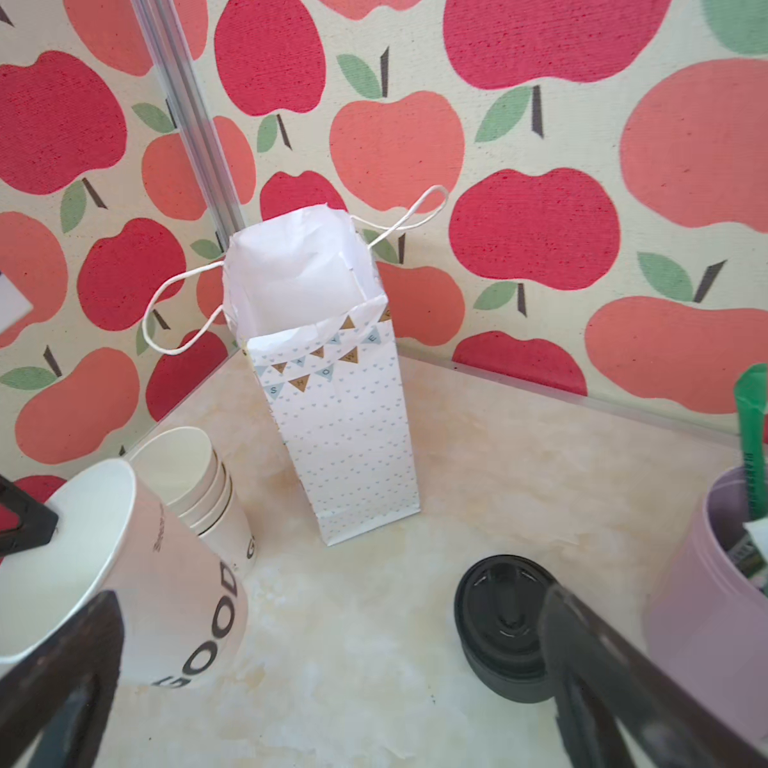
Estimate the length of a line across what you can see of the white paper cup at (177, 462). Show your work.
Real size ~ 7.4 cm
Edges: (157, 435), (202, 496)
Size in the image = sqrt((202 - 157)**2 + (496 - 435)**2) = 76 px
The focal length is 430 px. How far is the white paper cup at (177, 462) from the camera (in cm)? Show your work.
Distance from the camera = focal length * real size / size in the image = 430 * 7.4 / 76 = 41.9 cm
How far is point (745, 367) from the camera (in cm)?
44.9
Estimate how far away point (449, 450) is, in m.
0.539
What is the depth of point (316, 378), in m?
0.330
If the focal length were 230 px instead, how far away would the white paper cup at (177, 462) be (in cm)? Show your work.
Distance from the camera = focal length * real size / size in the image = 230 * 7.4 / 76 = 22.4 cm
